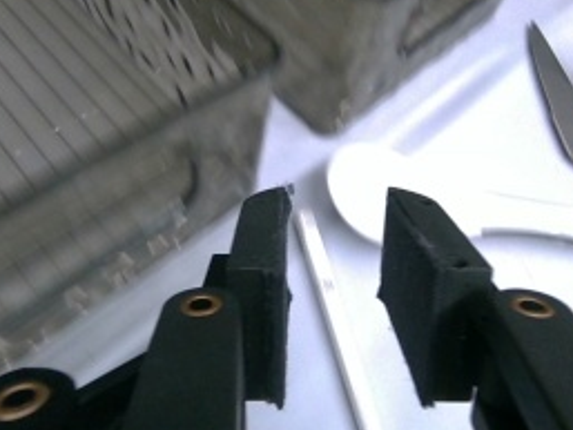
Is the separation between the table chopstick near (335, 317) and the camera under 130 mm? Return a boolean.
False
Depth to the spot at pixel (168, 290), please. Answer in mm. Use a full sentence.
The estimated depth of the spot at pixel (168, 290) from the camera is 182 mm.
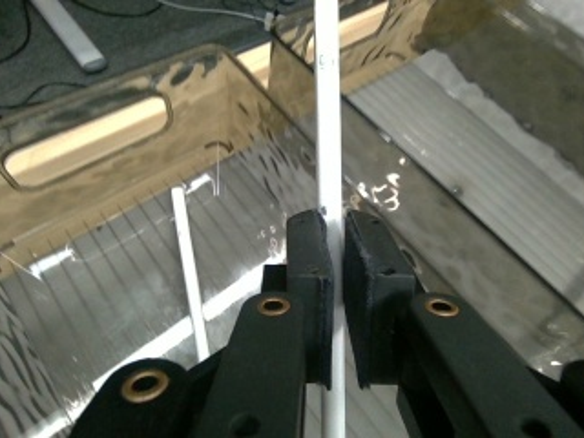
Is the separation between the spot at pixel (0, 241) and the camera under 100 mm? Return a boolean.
False
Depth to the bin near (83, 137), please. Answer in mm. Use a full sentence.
The estimated depth of the bin near (83, 137) from the camera is 196 mm.
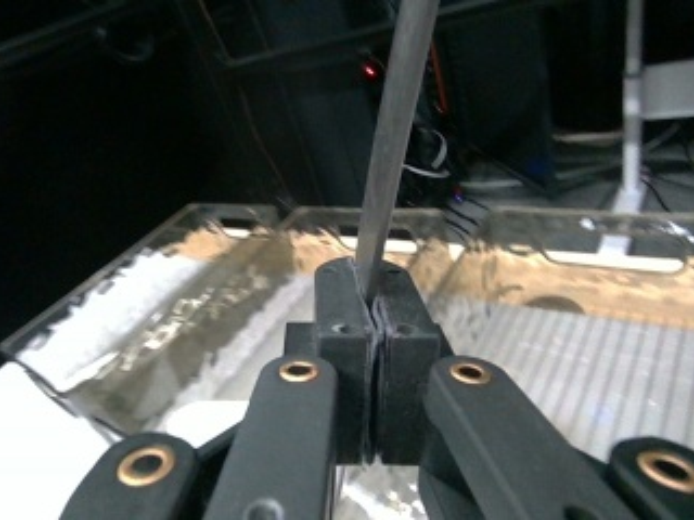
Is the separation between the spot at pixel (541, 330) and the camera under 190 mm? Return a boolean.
False
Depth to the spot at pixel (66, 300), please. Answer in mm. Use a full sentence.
The estimated depth of the spot at pixel (66, 300) from the camera is 459 mm.
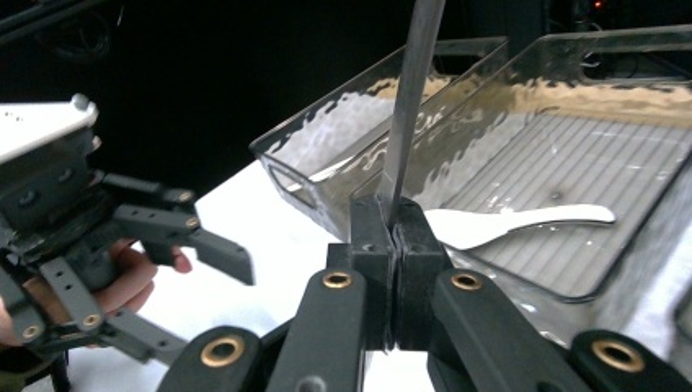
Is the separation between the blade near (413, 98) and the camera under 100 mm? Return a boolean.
True
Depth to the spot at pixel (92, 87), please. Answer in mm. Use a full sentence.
The estimated depth of the spot at pixel (92, 87) from the camera is 661 mm.
